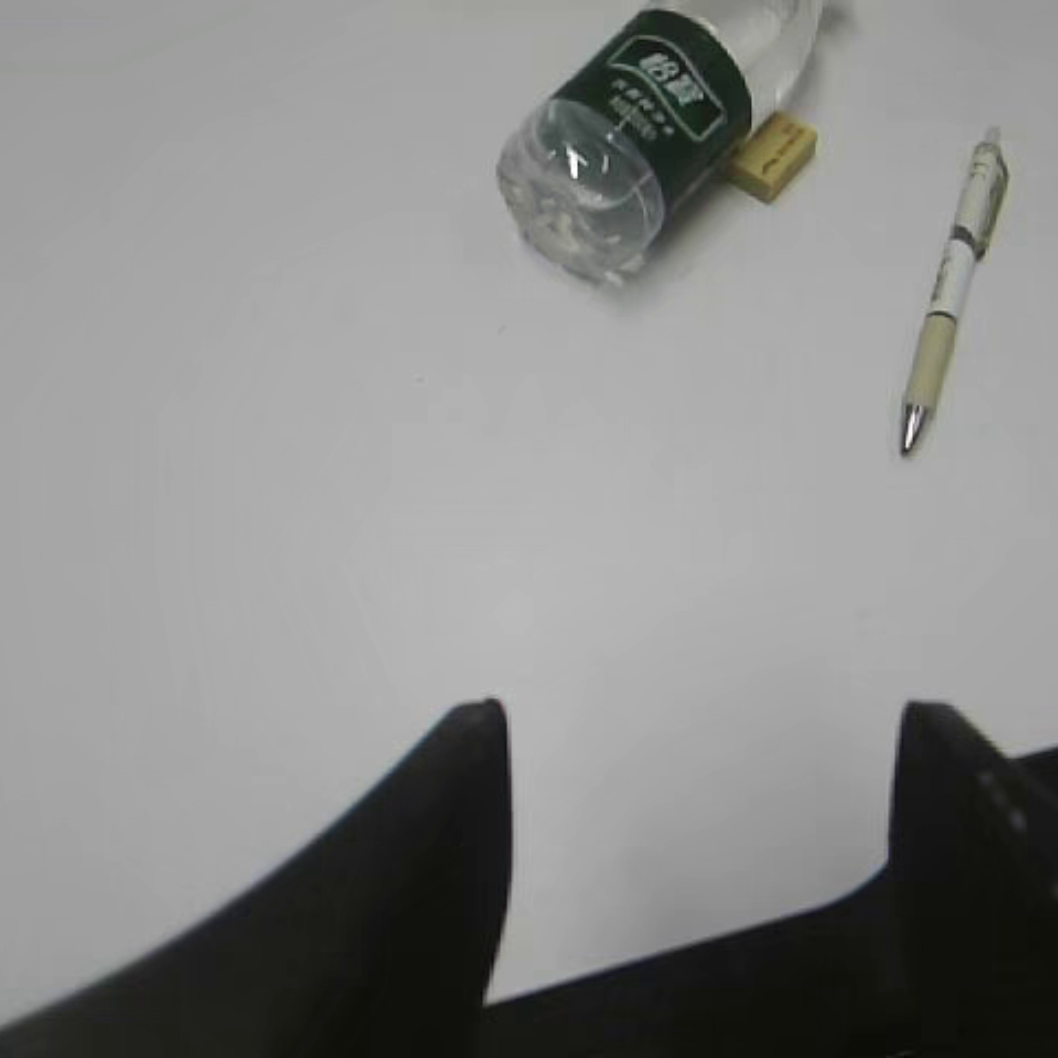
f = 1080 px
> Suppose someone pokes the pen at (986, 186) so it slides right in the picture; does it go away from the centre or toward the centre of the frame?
away from the centre
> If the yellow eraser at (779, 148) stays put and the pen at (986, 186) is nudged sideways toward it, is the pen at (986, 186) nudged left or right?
left
